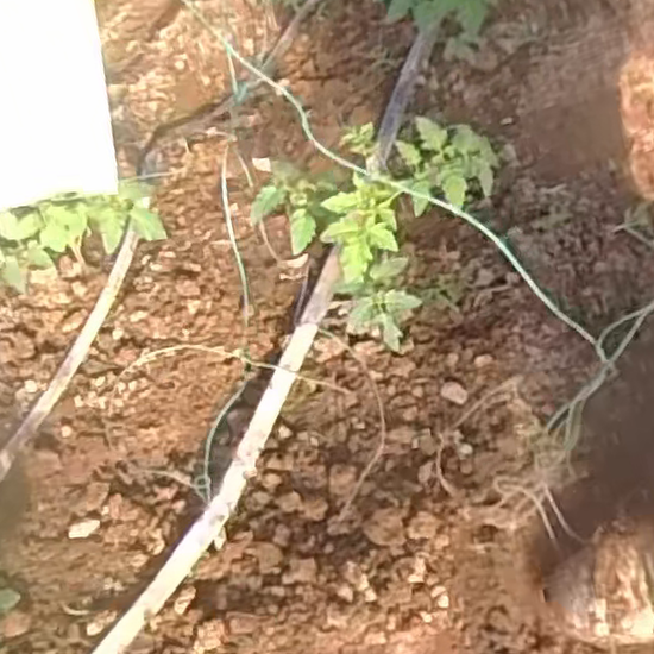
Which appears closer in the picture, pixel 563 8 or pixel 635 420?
pixel 635 420

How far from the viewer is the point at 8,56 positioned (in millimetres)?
411

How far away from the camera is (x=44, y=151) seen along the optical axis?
463 mm

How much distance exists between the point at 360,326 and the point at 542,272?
251 mm

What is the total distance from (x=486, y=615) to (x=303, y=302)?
0.417 metres

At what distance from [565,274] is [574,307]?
46 mm

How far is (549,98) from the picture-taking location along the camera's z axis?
1.233m

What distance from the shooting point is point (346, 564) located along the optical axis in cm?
82.7

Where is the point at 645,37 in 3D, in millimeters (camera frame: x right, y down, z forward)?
(501, -458, 1348)

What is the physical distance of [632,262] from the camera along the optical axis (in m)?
1.146

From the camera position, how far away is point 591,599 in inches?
32.01

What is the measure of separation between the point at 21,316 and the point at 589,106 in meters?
0.857

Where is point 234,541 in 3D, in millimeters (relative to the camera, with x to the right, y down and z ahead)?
(-97, 225, 880)

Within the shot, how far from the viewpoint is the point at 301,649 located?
0.812 m

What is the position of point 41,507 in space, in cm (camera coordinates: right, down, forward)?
(-31.9, 20.1, 92.2)

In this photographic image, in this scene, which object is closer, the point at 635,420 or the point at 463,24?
the point at 635,420

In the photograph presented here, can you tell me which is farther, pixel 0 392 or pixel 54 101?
pixel 0 392

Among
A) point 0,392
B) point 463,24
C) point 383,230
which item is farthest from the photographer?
point 463,24

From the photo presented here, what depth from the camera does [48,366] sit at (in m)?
1.008

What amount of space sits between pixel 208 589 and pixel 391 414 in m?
0.273

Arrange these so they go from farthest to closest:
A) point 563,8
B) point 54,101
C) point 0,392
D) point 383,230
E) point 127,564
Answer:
point 563,8 > point 0,392 > point 127,564 > point 383,230 > point 54,101

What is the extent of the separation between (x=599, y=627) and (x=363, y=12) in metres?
1.035

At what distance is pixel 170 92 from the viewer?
1.300m
